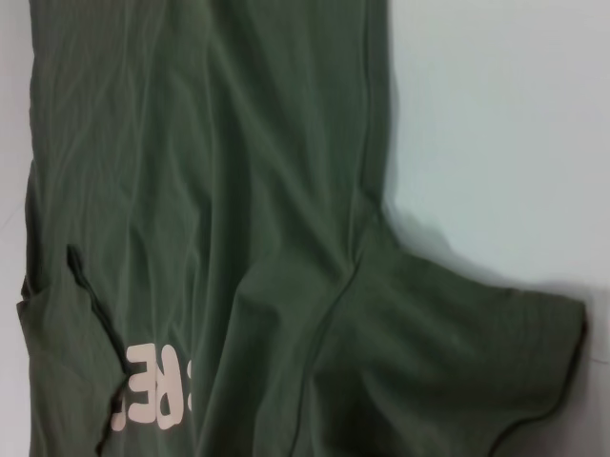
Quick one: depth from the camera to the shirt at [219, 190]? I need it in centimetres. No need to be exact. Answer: 35 centimetres, roughly.
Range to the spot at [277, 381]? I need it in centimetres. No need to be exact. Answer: 29 centimetres or so.
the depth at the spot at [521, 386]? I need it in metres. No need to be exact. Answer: About 0.20 metres from the camera.
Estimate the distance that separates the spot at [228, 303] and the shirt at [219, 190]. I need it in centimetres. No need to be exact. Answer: Straight line: 7 centimetres.
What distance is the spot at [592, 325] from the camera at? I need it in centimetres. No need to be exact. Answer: The depth is 19 centimetres.
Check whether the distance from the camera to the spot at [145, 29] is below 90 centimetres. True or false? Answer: true
